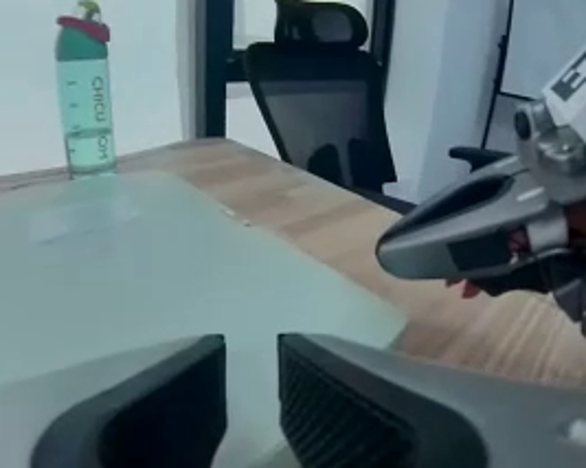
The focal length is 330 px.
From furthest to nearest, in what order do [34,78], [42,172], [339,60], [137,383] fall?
1. [339,60]
2. [34,78]
3. [42,172]
4. [137,383]

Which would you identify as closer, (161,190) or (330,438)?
(330,438)

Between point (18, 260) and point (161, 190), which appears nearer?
point (18, 260)

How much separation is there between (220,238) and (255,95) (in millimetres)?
547

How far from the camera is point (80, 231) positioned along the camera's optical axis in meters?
0.229

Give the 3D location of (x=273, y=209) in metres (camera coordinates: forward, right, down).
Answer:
(0.437, -0.026, -0.031)

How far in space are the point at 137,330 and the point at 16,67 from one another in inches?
33.26

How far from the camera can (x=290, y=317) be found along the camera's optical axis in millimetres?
188

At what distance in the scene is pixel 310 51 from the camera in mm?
777

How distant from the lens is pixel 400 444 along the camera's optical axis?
63mm

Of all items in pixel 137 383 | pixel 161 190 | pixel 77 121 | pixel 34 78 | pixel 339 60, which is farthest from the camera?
pixel 339 60

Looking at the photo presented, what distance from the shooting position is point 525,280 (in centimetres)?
20.2

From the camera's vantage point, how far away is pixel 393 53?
1317 mm

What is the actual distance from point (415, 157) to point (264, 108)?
0.892 metres

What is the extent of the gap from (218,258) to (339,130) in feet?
2.399

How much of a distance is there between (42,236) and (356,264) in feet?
0.943

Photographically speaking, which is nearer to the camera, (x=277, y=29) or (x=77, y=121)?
(x=77, y=121)

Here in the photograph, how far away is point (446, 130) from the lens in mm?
1340

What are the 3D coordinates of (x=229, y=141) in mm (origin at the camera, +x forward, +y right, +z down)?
(696, -139, -201)

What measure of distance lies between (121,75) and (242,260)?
2.669ft

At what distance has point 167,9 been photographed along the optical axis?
748 millimetres

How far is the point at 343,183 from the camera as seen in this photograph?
0.911 metres

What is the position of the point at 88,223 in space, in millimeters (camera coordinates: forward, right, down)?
(241, -165, -4)
